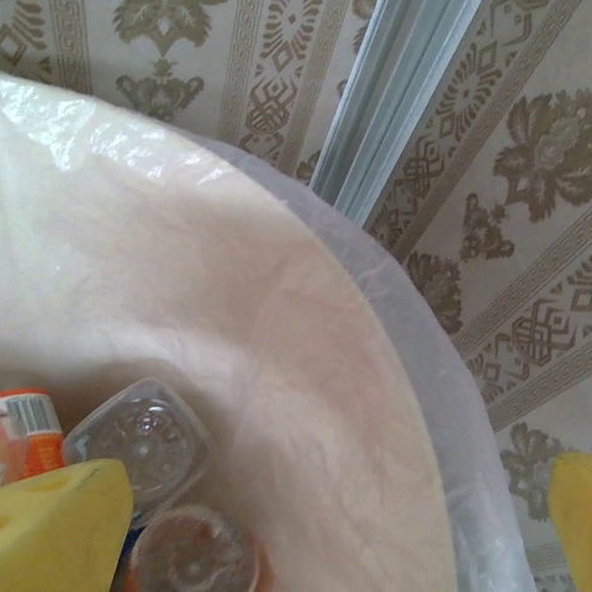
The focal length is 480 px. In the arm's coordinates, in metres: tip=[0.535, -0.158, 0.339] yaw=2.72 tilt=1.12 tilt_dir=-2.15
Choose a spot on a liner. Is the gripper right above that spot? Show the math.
Liner: at (343, 321)
Going straight down, the gripper lands at: (233, 582)
Error right in the image ≈ 0.010 m
Error up in the image ≈ 0.055 m
Image right, in the arm's axes = (cos(yaw), sin(yaw)) = (cos(2.72), sin(2.72)) = (-0.912, 0.409)
Image up, in the arm's axes = (-sin(yaw), cos(yaw)) = (-0.409, -0.912)
Move = error right × image right + error up × image up = 0.010 × (-0.912, 0.409) + 0.055 × (-0.409, -0.912) = (-0.032, -0.046) m
New position = tip + move = (0.535, -0.158) + (-0.032, -0.046) = (0.503, -0.204) m
Distance to move = √((-0.032)² + (-0.046)²) = 0.056 m
Lined up (within 0.02 m)? 0.056 ≥ 0.02, so no
